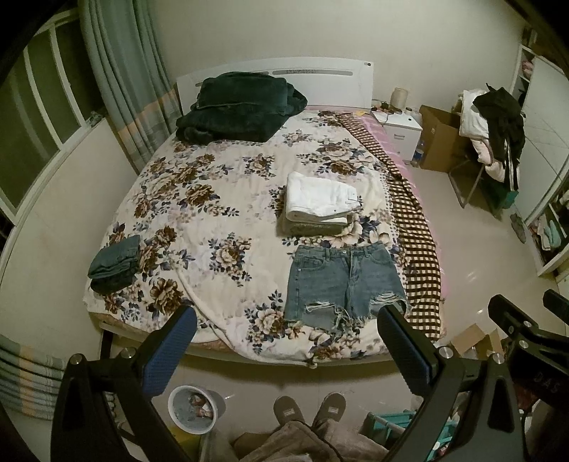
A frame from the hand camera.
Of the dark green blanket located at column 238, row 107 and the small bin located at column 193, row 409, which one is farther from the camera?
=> The dark green blanket
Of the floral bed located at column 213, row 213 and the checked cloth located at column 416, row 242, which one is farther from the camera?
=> The floral bed
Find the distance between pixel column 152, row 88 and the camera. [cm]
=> 134 cm
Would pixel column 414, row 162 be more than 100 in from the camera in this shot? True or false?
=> False
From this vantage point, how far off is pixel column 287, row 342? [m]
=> 0.73 m
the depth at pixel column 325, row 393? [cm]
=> 97 cm
